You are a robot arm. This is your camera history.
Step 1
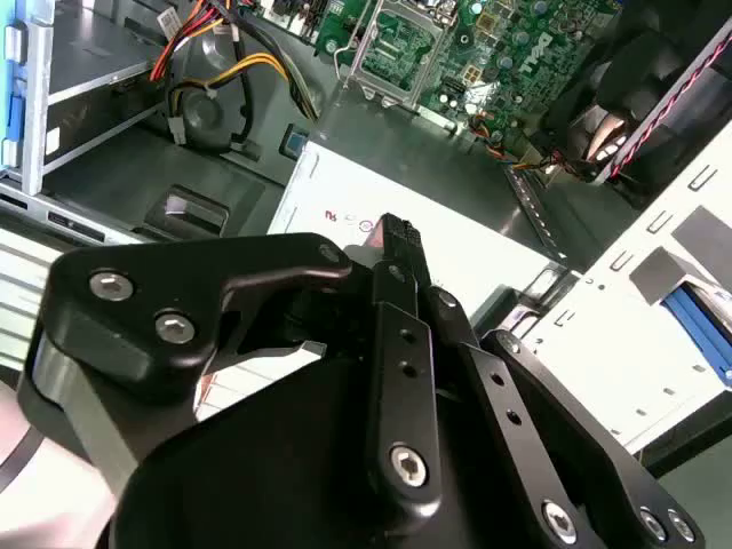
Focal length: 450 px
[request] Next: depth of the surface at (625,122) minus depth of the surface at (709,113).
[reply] About 3.7 centimetres
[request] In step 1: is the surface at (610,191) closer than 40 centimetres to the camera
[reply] Yes
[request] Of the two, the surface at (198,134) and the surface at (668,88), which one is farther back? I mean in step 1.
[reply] The surface at (198,134)
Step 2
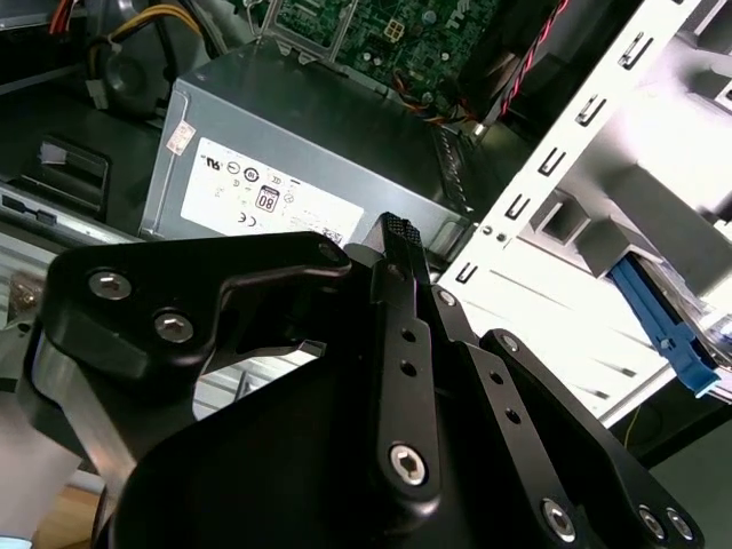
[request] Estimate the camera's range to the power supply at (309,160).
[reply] About 19.6 centimetres
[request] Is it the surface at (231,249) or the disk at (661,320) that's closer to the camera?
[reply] The surface at (231,249)
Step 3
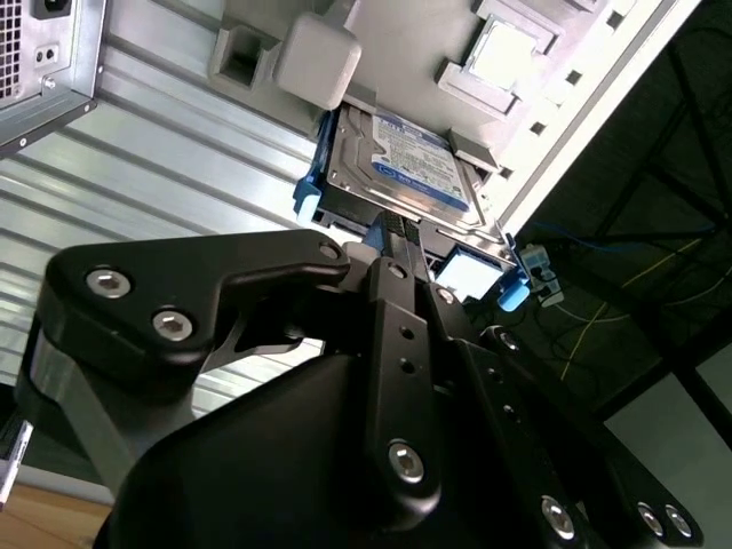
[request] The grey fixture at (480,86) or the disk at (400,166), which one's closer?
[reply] The disk
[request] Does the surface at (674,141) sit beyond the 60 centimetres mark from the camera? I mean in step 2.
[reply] No
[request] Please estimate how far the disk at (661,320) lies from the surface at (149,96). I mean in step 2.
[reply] About 38.9 centimetres
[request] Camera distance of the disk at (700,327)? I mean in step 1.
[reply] About 32.8 centimetres
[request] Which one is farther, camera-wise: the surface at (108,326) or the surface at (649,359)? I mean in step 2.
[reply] The surface at (649,359)
